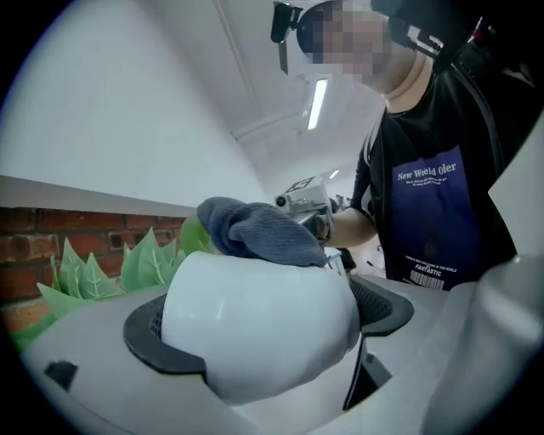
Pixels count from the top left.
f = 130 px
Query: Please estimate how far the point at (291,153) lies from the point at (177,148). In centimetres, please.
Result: Close to 352.4cm.
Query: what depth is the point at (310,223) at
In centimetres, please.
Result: The depth is 18.1cm.
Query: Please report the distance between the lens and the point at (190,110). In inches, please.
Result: The point at (190,110) sits about 24.0in away.
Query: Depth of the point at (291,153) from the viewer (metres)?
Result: It's 3.462m away.
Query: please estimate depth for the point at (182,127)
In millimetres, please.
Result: It's about 474mm away.
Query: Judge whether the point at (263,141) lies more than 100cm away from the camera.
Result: Yes.
